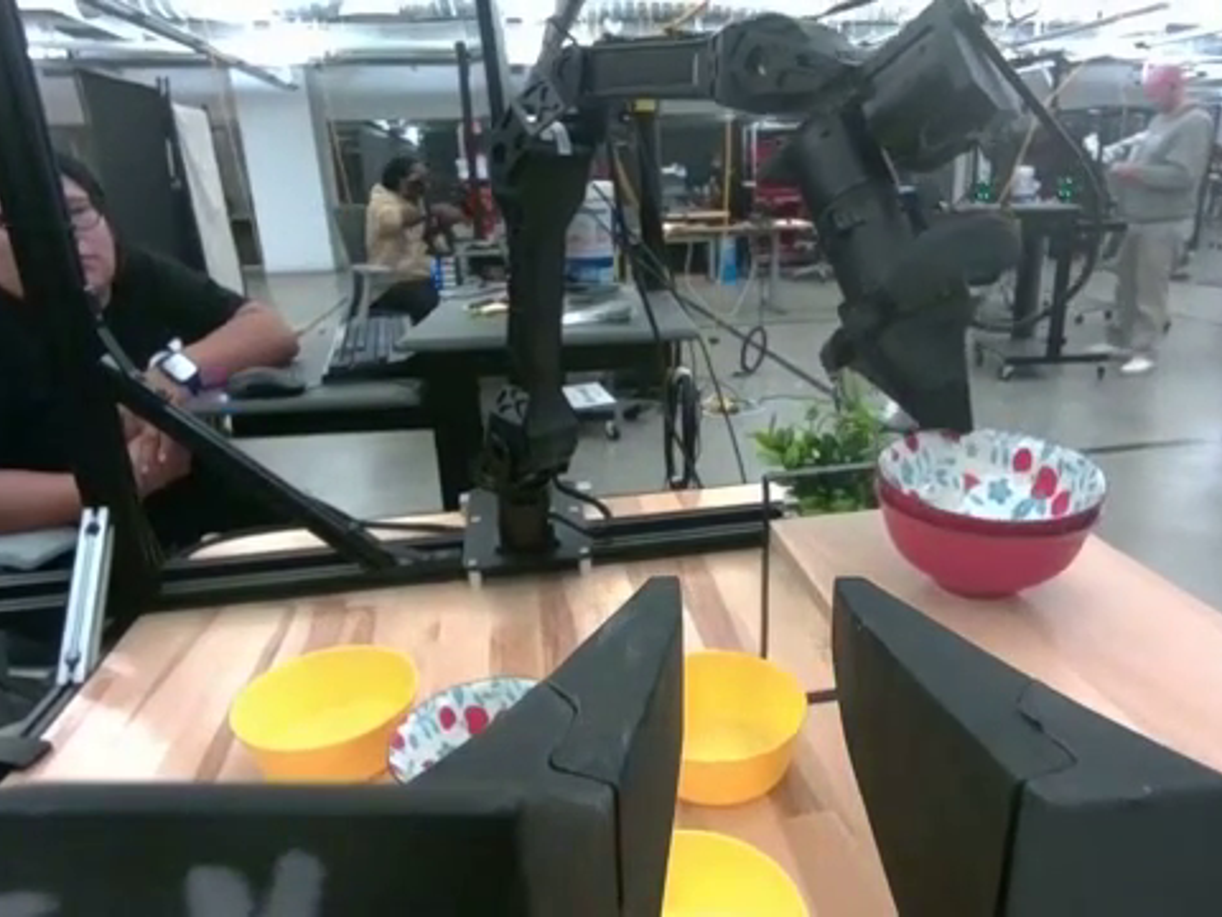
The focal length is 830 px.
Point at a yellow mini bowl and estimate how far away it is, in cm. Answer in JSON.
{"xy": [744, 696], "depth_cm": 57.6}
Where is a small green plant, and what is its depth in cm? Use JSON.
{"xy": [836, 436], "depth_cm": 80.2}
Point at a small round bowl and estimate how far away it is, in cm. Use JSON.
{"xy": [462, 709], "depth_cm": 54.2}
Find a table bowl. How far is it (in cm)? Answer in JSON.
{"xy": [994, 482], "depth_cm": 50.1}
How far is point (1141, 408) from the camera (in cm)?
407.5
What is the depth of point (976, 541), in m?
0.41
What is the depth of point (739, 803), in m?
0.51
